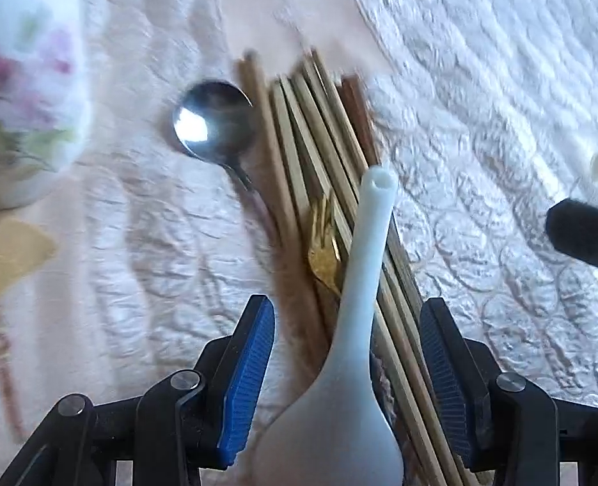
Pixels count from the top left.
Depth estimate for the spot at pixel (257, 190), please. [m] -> 0.177 meters.
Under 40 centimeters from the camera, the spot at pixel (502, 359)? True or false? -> True.
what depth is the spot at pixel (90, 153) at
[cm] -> 17.3 centimeters.
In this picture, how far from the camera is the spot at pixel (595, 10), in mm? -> 279 millimeters.
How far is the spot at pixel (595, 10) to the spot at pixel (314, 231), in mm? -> 408 millimeters.
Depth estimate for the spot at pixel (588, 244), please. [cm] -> 12.1 centimeters.
